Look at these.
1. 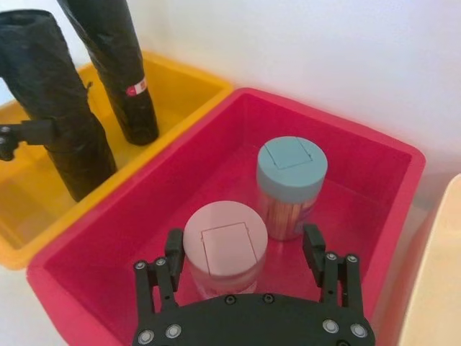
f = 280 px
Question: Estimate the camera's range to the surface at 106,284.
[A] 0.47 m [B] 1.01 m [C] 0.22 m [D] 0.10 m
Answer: [C]

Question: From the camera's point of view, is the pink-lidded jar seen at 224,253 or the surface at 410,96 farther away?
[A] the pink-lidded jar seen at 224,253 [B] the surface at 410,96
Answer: [B]

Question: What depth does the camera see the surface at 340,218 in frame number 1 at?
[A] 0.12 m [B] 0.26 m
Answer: [B]

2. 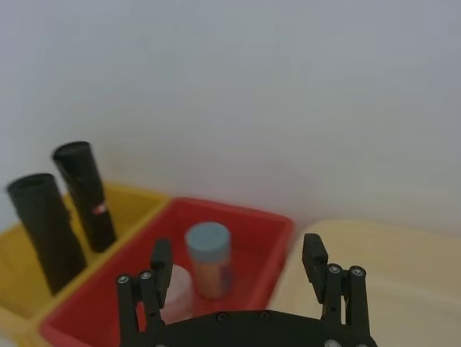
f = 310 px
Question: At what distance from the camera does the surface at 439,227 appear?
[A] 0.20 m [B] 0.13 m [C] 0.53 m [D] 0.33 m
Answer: [D]

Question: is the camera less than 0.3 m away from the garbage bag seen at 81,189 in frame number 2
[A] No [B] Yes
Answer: [A]

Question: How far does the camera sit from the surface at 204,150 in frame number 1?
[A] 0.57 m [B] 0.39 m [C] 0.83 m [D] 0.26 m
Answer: [D]

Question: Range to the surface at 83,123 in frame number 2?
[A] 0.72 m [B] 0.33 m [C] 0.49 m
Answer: [C]

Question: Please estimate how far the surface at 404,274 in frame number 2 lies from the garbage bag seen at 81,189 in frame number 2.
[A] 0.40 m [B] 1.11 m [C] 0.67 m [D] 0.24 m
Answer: [A]

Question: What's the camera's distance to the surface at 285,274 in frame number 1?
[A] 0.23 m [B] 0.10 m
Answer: [A]

